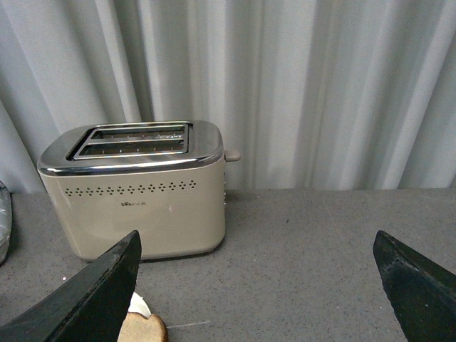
Looking at the frame, which way is the bread at pixel (x=138, y=328) from the toaster at pixel (x=146, y=177), up or down?
Answer:
down
The toaster at pixel (x=146, y=177) left of gripper?
Answer:
yes
Based on the image, should the gripper go right or left to line up with the bread at pixel (x=138, y=328)?
Answer:
left
